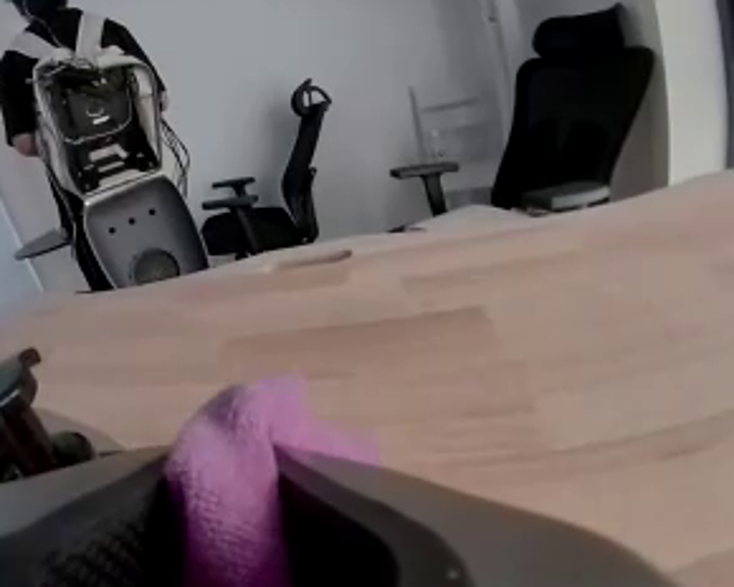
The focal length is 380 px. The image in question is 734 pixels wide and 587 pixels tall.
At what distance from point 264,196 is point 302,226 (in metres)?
0.448

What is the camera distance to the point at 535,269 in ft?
1.294

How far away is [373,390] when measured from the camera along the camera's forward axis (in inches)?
11.24

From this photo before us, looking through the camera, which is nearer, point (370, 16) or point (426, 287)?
point (426, 287)

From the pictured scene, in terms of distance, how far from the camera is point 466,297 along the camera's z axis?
1.221 feet

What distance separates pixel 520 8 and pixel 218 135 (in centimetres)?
157.3

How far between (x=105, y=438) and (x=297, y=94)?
168.8 centimetres

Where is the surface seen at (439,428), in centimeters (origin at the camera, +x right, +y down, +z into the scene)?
(4.8, 8.5, 24.9)

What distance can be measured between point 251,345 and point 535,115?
1.318 metres

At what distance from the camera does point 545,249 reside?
425 millimetres

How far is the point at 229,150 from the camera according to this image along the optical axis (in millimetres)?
1940

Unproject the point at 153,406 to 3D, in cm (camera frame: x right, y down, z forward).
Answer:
(-17.6, 10.2, 28.8)

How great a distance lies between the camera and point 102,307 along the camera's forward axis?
48.6 centimetres

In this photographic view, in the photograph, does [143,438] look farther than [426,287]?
No

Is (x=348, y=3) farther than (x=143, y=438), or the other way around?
(x=348, y=3)

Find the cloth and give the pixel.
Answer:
[234,550]

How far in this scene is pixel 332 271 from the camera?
0.465 m

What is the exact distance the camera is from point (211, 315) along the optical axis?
416mm
